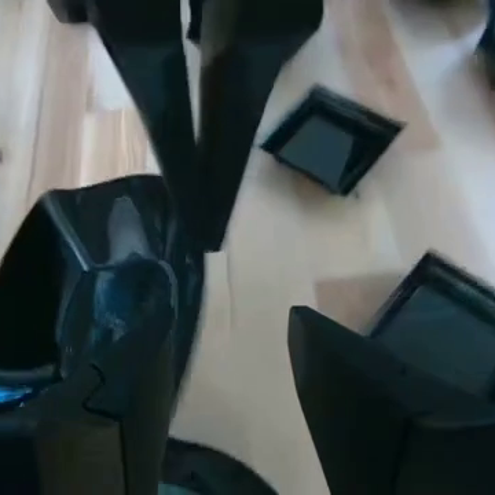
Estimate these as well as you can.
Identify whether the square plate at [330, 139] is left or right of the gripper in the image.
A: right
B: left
A
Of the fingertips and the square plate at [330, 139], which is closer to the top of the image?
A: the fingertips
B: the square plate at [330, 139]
B
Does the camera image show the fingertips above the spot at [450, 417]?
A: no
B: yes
B
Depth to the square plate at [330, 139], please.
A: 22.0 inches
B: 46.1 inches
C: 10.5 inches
C
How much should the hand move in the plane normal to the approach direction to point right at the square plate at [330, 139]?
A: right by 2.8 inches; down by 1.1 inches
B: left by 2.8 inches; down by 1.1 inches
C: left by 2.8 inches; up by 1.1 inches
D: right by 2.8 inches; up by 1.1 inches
D
